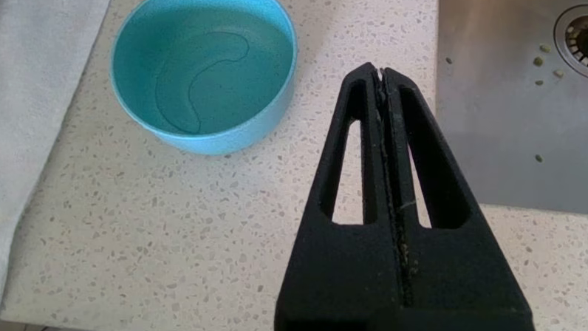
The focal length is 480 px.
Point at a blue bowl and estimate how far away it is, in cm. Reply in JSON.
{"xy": [205, 39], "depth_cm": 33.6}
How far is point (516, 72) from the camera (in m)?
0.623
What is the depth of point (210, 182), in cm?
31.3
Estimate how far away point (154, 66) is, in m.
0.325
